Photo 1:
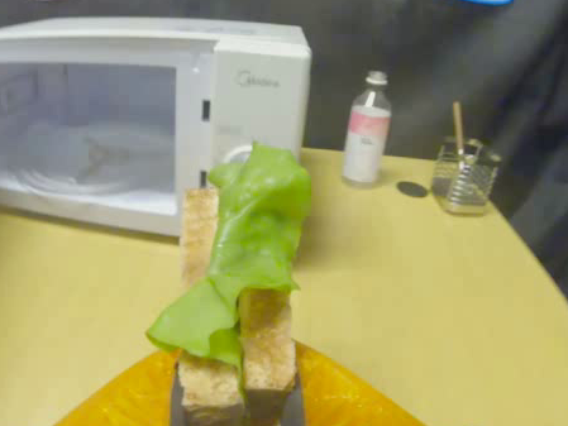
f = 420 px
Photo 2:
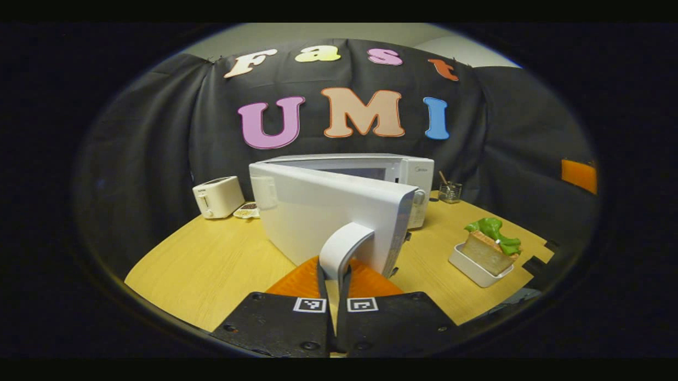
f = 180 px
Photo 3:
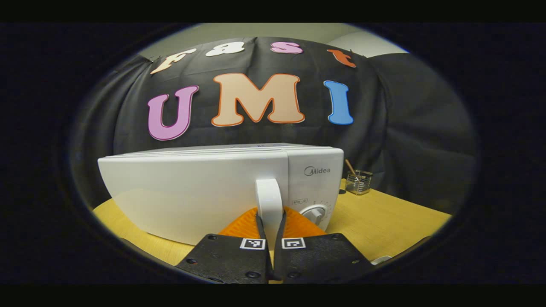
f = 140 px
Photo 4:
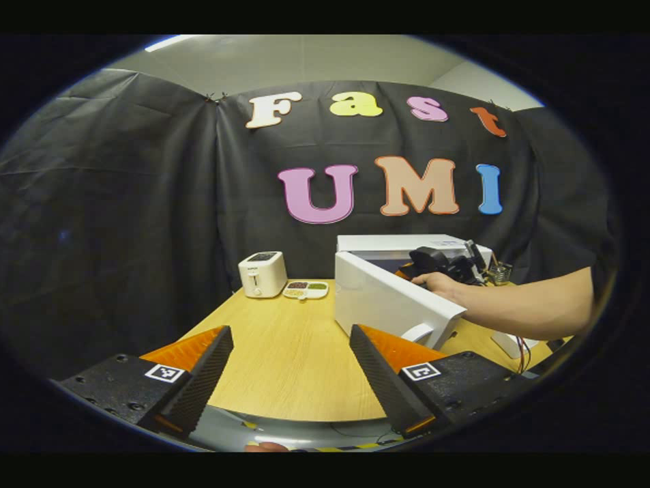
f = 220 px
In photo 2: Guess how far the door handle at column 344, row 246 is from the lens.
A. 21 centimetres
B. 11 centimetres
B
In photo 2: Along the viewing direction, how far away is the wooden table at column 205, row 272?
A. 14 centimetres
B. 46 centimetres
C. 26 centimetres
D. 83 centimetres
C
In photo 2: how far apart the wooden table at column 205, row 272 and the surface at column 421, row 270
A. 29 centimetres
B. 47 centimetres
B
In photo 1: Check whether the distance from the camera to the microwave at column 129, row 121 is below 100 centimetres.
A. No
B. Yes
B
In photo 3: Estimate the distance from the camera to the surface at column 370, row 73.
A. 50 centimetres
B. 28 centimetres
A
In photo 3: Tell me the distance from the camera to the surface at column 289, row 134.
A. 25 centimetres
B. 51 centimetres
B
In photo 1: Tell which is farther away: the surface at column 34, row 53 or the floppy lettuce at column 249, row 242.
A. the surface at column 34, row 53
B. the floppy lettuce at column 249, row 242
A
